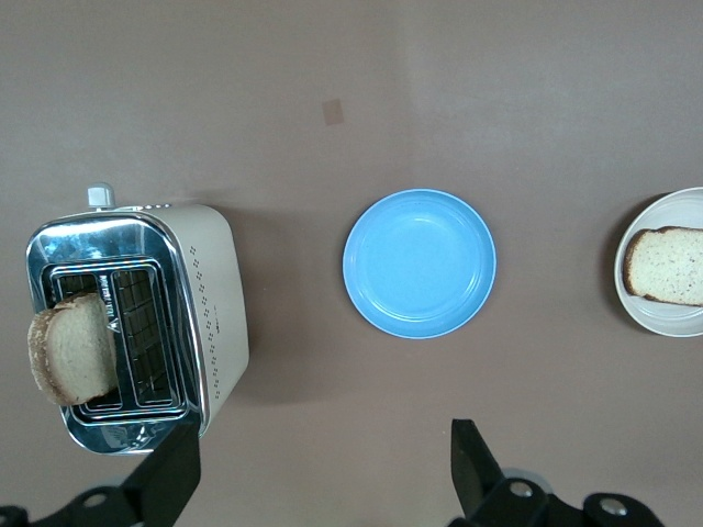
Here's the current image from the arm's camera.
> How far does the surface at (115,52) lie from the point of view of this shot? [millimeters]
Roughly 533 millimeters
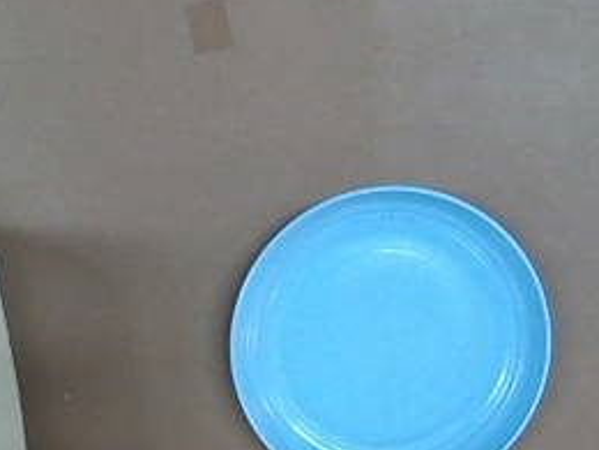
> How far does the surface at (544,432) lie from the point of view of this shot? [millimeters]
Roughly 582 millimeters
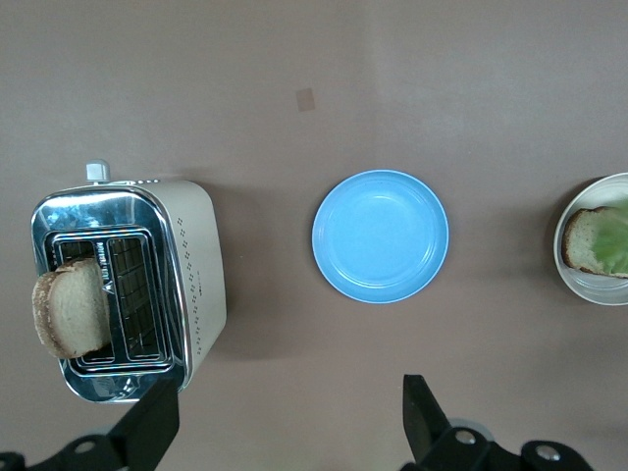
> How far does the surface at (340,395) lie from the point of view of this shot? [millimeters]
Roughly 629 millimeters
